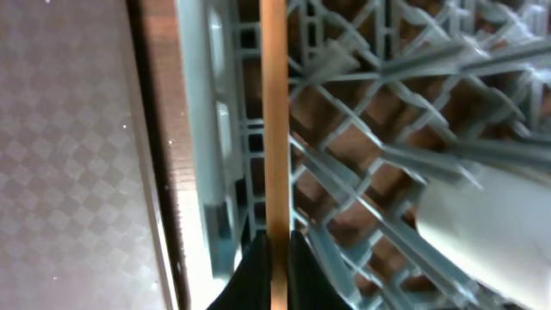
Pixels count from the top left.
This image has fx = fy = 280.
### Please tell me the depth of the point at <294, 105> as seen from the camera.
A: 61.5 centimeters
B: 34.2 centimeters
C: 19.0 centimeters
C

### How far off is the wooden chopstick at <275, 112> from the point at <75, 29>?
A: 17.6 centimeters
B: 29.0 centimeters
A

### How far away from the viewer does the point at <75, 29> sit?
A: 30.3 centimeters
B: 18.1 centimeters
B

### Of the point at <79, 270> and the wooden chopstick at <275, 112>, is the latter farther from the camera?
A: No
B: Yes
A

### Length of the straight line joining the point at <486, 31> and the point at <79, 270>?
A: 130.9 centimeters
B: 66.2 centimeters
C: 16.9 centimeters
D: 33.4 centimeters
D

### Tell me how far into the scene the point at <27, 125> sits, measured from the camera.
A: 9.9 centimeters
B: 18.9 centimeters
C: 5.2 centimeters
B

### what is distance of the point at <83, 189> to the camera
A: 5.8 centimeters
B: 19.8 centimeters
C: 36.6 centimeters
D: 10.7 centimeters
B

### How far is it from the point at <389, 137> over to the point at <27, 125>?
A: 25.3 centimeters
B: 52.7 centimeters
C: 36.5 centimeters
A

